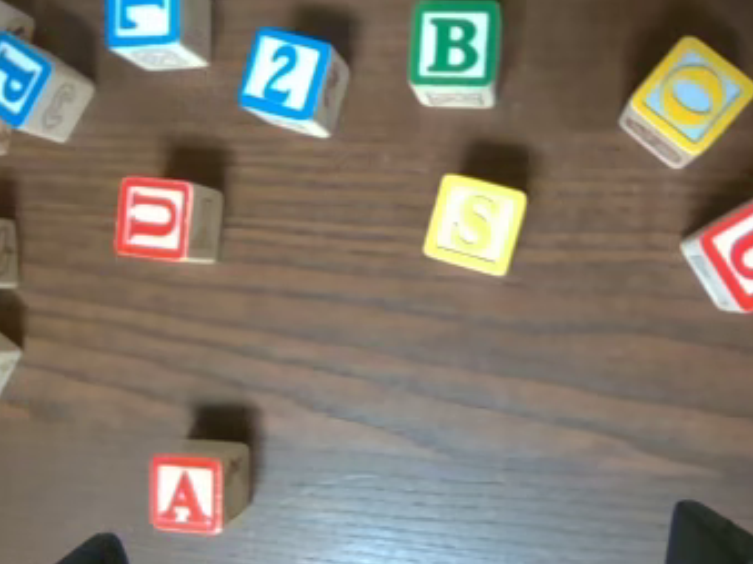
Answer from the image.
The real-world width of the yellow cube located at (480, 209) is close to 1.2 in.
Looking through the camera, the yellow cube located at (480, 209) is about 9.9 in away.
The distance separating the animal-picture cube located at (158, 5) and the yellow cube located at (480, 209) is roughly 5.7 in.
